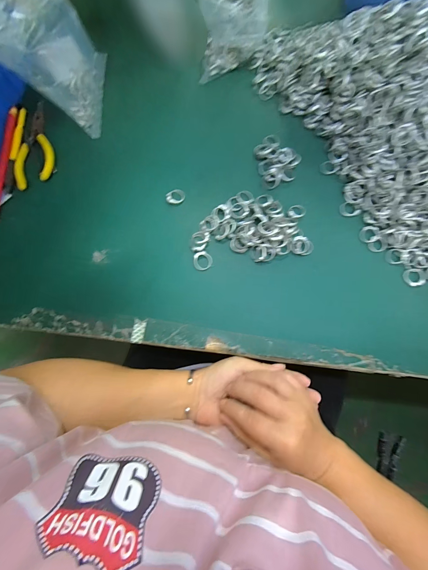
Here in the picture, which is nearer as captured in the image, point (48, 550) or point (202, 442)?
point (48, 550)

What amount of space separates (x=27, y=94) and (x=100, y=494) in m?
0.489

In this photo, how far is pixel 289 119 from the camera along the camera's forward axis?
1.235 ft

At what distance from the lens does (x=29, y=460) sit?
15.5 centimetres

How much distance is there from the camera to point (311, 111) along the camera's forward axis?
14.15 inches

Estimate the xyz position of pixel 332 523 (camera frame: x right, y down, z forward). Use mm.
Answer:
(89, 179, 194)

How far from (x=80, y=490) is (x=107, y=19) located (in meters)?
0.609

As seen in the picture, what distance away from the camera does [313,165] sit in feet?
1.175

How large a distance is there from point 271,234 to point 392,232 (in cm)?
15.0

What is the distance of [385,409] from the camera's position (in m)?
0.927

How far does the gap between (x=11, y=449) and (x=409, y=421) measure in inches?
46.57

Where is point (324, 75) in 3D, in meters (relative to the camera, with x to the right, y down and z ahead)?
(0.143, -0.270, 0.335)

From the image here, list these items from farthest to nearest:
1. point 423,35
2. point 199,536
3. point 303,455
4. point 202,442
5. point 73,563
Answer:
point 423,35 > point 303,455 > point 202,442 > point 199,536 > point 73,563

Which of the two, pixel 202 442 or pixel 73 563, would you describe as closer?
pixel 73 563

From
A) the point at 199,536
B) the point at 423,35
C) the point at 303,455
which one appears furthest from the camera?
the point at 423,35

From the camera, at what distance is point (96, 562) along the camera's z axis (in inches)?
4.80

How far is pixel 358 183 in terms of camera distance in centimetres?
34.0

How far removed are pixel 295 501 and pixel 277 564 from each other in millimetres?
47

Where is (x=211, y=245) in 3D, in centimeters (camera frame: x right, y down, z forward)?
(-0.3, -5.0, 33.0)

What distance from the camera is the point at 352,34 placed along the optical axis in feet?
1.027

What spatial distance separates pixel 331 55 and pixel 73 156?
355 mm

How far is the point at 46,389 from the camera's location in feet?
0.804

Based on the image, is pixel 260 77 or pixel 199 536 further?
pixel 260 77
